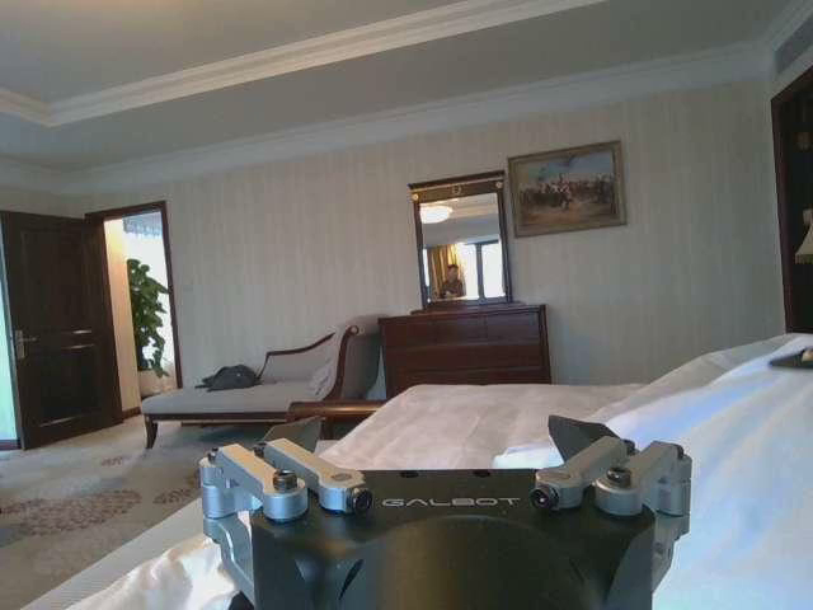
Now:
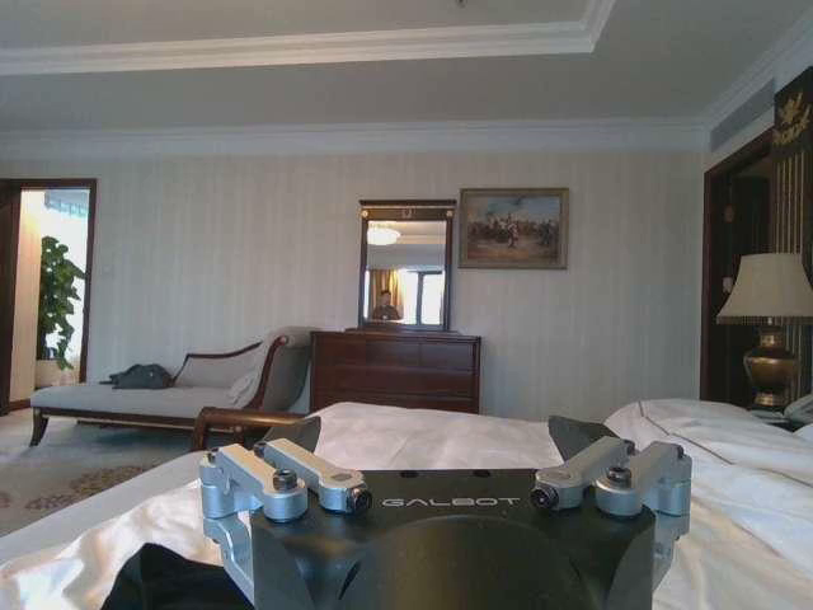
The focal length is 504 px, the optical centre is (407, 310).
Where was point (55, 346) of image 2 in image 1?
[151, 357]
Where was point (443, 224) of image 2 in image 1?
[494, 195]
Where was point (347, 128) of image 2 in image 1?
[387, 115]
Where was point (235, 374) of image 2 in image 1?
[313, 366]
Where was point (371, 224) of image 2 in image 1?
[422, 205]
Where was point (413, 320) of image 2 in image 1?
[476, 295]
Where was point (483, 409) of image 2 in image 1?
[555, 377]
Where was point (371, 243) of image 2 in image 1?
[425, 222]
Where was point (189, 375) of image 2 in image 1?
[272, 372]
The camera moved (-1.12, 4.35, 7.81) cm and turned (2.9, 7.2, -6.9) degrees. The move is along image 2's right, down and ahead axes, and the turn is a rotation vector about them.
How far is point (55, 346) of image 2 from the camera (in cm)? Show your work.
Same point in image 1: (151, 357)
Lens distortion: small
Corrected for the turn = (151, 357) rotated by (-2.9, -7.2, 6.9) degrees = (58, 350)
Parallax in y = 350 − 346 = 4 px, too small to triangulate
Estimated depth ≈ 462.2 cm
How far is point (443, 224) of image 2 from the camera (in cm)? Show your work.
Same point in image 1: (494, 195)
Lens distortion: small
Corrected for the turn = (494, 195) rotated by (-2.9, -7.2, 6.9) degrees = (441, 230)
Parallax in y = 230 − 224 = 6 px, too small to triangulate
Estimated depth ≈ 364.0 cm
